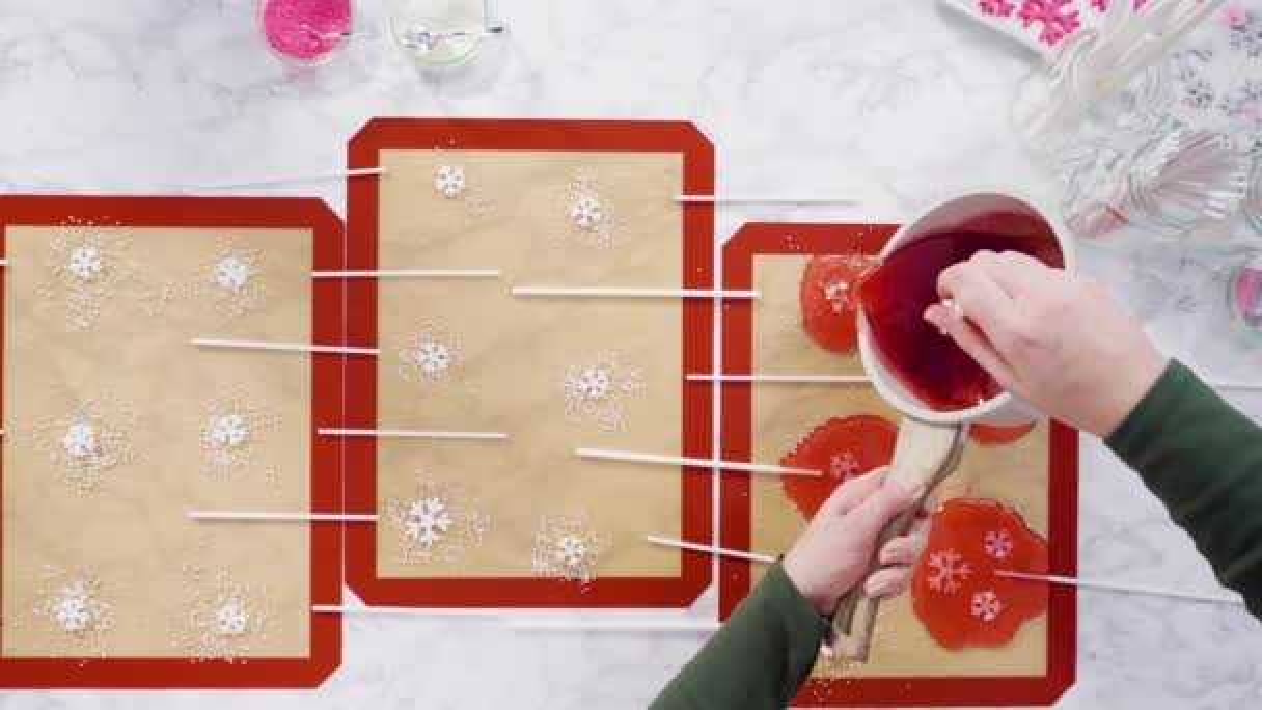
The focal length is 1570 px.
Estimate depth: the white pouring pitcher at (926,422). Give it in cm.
about 114.8 cm
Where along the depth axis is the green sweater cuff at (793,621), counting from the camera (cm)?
about 118.7 cm
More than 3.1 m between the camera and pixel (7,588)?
no
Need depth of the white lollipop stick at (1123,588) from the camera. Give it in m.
about 1.372 m
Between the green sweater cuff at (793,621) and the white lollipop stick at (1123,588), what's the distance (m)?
about 0.359 m
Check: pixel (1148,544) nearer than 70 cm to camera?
no
